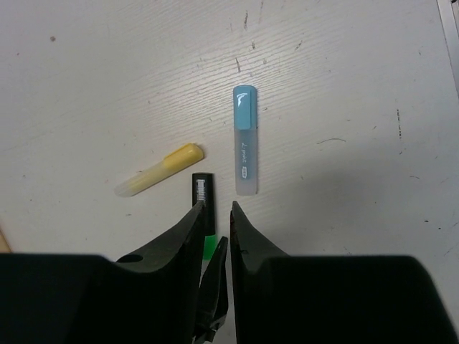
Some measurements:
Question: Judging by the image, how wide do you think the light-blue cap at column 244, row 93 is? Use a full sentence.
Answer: From the image, the width of the light-blue cap at column 244, row 93 is estimated at 2.3 centimeters.

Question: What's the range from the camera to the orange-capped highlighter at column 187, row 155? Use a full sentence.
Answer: Measured from the camera, the orange-capped highlighter at column 187, row 155 is 31.1 centimeters away.

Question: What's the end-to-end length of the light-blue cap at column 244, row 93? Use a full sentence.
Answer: The object referred to as the light-blue cap at column 244, row 93 is roughly 4.5 centimeters long.

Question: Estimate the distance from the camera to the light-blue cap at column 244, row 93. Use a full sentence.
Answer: From the lens, the light-blue cap at column 244, row 93 is about 28.9 centimeters away.

